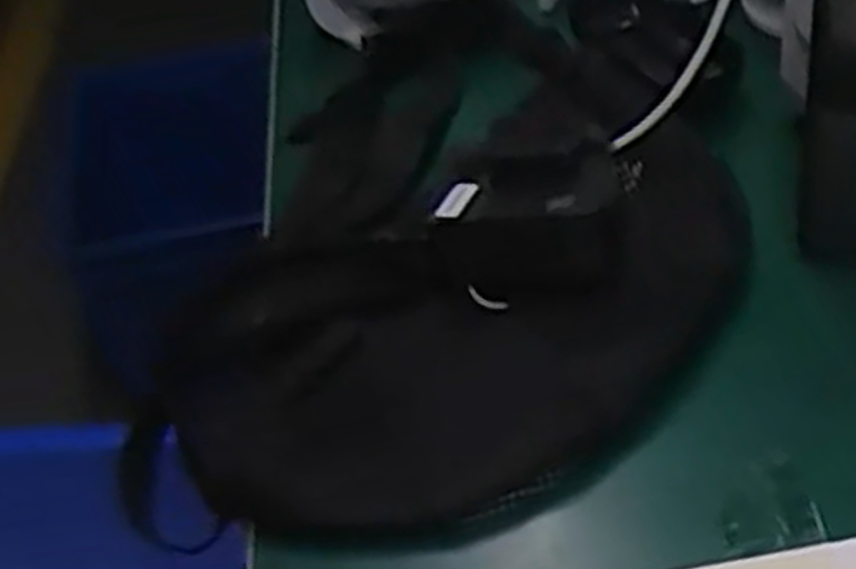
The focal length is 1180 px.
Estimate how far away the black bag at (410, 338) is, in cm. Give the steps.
Opposite edges: (185, 307), (733, 307)
True size ≈ 21.7 cm
Apparent size = 733 − 185 = 548 px
Distance = focal length × true size / apparent size = 1180 × 21.7 / 548 = 46.7 cm
